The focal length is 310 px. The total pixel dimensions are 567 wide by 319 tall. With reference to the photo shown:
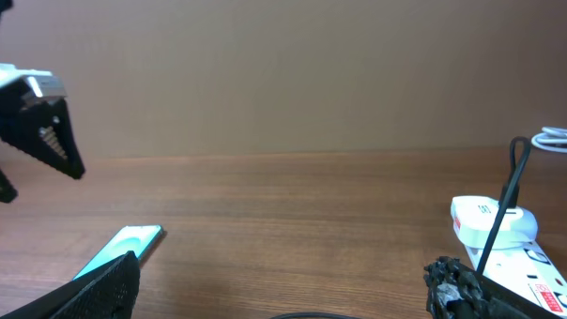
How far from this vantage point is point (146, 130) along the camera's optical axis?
70.0 centimetres

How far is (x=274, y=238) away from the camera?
1.310 feet

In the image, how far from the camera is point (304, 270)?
1.120 feet

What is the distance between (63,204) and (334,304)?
0.53 m

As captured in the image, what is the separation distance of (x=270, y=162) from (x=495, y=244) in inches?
15.93

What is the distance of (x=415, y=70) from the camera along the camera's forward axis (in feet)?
1.75

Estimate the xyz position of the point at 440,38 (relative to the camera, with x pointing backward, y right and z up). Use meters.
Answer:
(-0.505, 0.265, 0.203)

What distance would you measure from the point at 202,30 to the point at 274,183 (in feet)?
1.05

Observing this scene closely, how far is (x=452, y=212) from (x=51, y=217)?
0.63m

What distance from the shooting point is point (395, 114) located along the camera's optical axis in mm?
575

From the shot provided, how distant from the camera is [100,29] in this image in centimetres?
61.3

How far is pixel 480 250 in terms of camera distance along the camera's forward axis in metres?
0.31

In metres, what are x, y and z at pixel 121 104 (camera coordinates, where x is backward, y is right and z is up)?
(-0.683, -0.364, 0.123)

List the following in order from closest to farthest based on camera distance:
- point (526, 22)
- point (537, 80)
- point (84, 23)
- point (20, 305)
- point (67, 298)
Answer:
point (67, 298) → point (20, 305) → point (526, 22) → point (537, 80) → point (84, 23)

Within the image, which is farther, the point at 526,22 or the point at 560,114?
the point at 560,114

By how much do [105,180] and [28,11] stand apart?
381 mm

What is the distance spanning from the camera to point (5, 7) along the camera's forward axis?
0.28 metres

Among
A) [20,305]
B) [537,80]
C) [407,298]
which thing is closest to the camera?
[407,298]

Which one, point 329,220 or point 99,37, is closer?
point 329,220

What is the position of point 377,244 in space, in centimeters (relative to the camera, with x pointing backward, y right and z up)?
(-36.5, 11.4, -10.2)

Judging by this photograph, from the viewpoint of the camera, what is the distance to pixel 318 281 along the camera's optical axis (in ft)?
1.07

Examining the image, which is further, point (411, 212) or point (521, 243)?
point (411, 212)

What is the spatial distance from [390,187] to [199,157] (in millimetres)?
420
